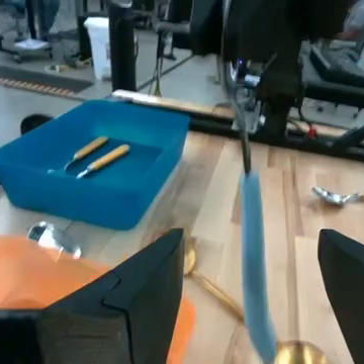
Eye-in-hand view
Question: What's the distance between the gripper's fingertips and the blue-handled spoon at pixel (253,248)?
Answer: I'd put it at 0.022 m.

